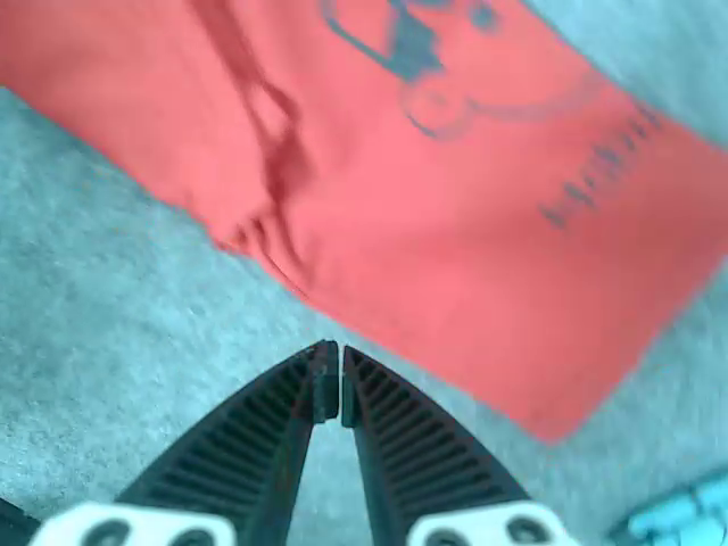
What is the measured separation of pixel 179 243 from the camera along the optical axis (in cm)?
22.4

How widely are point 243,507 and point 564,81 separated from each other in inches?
7.80

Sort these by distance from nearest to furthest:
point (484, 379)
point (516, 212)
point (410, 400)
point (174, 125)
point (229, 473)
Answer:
point (229, 473) < point (410, 400) < point (174, 125) < point (516, 212) < point (484, 379)

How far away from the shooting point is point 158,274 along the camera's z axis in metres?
0.228

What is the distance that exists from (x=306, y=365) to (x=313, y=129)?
12.2 cm

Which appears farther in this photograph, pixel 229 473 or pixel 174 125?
pixel 174 125

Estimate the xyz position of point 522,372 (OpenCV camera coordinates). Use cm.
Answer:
(7.2, 4.8, 25.1)

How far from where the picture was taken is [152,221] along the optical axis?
0.724ft

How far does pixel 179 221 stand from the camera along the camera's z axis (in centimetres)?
22.1

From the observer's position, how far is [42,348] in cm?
23.7

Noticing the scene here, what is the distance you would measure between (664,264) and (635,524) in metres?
0.143

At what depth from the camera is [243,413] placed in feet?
0.332

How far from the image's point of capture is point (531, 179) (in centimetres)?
22.1

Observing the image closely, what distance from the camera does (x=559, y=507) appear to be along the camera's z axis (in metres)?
0.278

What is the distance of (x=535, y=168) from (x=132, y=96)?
164 millimetres

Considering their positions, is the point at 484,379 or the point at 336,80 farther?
the point at 484,379

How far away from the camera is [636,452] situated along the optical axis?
269mm

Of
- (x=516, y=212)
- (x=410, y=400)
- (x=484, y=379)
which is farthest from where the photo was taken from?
(x=484, y=379)

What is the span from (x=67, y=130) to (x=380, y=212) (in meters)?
0.130

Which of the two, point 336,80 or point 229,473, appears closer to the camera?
point 229,473

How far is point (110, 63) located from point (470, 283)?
0.170m

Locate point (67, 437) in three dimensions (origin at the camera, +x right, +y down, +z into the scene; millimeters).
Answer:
(-151, 81, 253)

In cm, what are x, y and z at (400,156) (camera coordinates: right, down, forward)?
(1.1, -4.9, 21.6)
